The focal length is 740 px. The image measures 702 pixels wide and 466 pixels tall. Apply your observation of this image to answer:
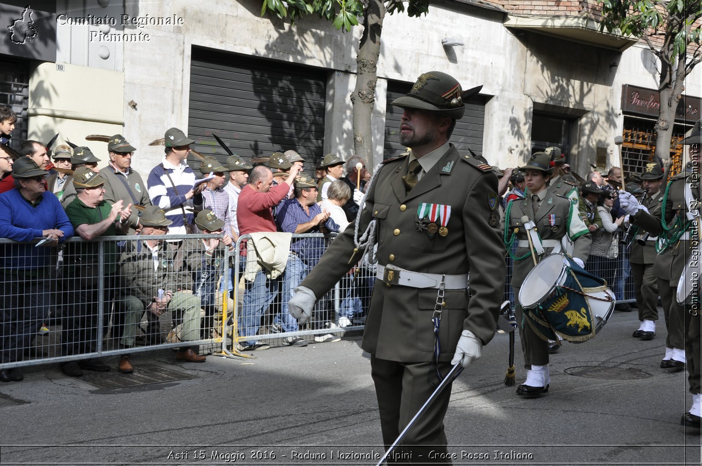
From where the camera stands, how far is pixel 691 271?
573cm

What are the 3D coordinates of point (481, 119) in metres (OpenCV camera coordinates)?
(3.15, -2.72, 17.91)

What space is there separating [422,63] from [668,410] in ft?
36.0

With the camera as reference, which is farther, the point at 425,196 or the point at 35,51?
the point at 35,51

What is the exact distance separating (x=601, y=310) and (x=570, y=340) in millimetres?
373

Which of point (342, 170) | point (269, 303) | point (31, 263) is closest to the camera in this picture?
point (31, 263)

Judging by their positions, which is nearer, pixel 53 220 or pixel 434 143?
pixel 434 143

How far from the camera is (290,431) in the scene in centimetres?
554

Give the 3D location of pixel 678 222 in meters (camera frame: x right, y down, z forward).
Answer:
(2.89, -0.10, 6.56)

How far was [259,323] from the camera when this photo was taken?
28.0ft

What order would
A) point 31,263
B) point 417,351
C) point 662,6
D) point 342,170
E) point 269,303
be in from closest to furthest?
point 417,351
point 31,263
point 269,303
point 342,170
point 662,6

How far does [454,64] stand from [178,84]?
6.84 meters

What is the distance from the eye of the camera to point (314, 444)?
5.27m

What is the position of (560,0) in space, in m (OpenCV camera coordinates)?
(5.06, -5.62, 17.95)

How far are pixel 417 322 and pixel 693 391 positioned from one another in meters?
3.43

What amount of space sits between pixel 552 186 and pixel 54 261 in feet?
15.7

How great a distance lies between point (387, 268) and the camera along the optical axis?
3953mm

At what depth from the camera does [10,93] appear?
435 inches

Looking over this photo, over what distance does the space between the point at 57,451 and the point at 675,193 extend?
5.41m

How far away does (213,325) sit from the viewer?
8.20 m

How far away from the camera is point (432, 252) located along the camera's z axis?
3.84 metres

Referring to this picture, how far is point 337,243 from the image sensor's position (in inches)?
165

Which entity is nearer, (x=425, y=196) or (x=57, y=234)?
(x=425, y=196)
